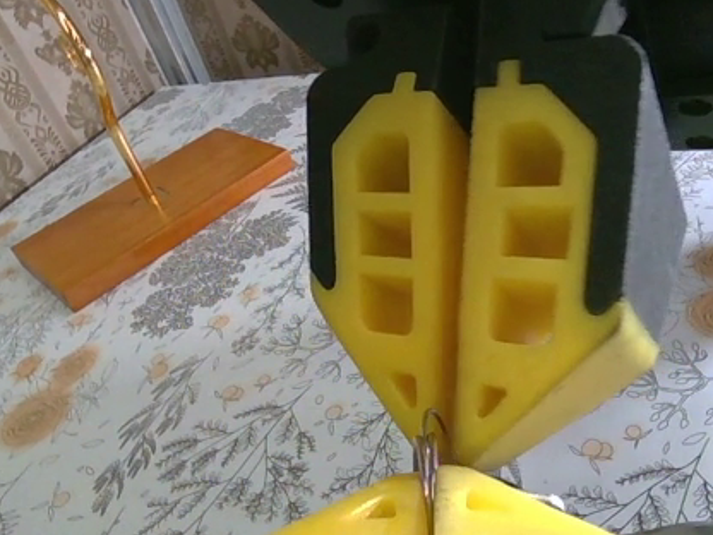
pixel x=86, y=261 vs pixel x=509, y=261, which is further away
pixel x=86, y=261
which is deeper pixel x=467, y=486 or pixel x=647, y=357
pixel x=647, y=357
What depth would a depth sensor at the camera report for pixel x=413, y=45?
roughly 112 millimeters
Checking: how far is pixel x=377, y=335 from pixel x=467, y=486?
roughly 35 millimeters
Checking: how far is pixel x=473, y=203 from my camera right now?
roughly 103 millimeters
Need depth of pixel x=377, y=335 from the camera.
roughly 113 millimeters
